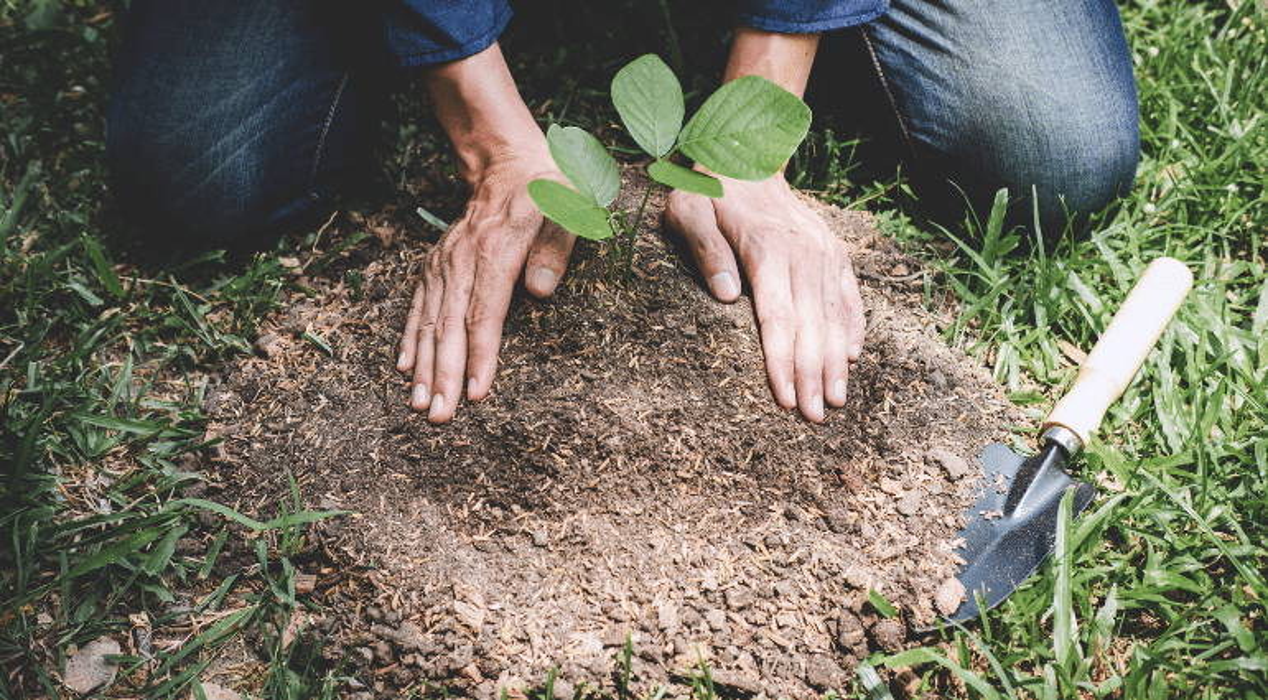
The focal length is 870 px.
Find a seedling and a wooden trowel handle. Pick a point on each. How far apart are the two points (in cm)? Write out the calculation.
Seedling: at (657, 127), depth ≈ 48.7 cm
Wooden trowel handle: at (1122, 348), depth ≈ 55.4 cm
Offset in the image plane ≈ 32.4 cm
Depth offset = 55.4 − 48.7 = 6.7 cm
Distance = √(offset in the image plane² + depth offset²) = √(32.4² + 6.7²) = 33.1 cm
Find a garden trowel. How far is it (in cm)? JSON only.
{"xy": [1066, 432], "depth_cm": 54.0}
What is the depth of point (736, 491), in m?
0.523
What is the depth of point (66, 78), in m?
0.758
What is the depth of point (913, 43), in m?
0.659
